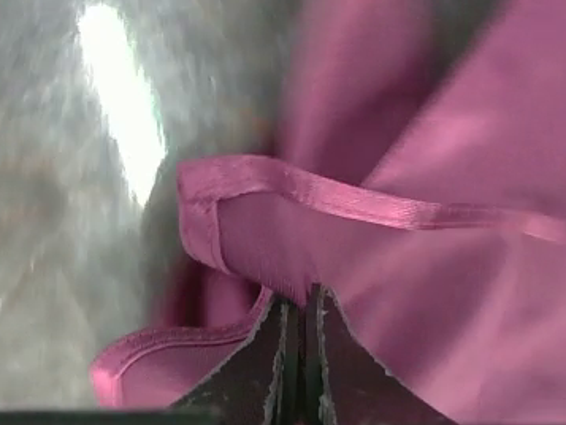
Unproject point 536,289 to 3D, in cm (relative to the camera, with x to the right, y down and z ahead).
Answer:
(10.7, 3.2, 25.5)

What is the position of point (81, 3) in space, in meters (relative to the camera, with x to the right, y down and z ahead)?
(-0.067, -0.070, 0.213)

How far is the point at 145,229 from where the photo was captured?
0.247 meters

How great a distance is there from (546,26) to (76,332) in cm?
22.1

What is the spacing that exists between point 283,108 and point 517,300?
126 mm

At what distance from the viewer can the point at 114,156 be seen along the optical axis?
23.4 cm

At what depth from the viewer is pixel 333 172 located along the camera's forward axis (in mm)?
233

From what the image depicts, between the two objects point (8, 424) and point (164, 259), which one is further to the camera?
point (164, 259)

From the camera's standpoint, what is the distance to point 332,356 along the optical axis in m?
0.101

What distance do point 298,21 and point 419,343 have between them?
0.136 metres

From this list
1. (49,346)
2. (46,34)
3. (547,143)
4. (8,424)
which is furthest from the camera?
(49,346)

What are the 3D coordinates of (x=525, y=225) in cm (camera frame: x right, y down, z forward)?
(9.8, 0.5, 24.7)

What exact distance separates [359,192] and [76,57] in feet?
0.362

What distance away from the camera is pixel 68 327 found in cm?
26.2

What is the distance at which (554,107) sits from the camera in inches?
9.20

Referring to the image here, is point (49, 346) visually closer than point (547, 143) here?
No

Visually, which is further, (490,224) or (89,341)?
(89,341)

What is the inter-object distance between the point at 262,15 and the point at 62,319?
0.147 metres

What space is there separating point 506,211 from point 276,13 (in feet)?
0.386

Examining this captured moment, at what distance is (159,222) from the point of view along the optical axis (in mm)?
246

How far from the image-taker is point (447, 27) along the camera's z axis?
224 millimetres

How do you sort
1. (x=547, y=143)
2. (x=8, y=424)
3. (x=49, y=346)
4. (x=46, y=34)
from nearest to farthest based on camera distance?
(x=8, y=424) < (x=46, y=34) < (x=547, y=143) < (x=49, y=346)

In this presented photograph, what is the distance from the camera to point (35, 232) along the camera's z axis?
244 mm
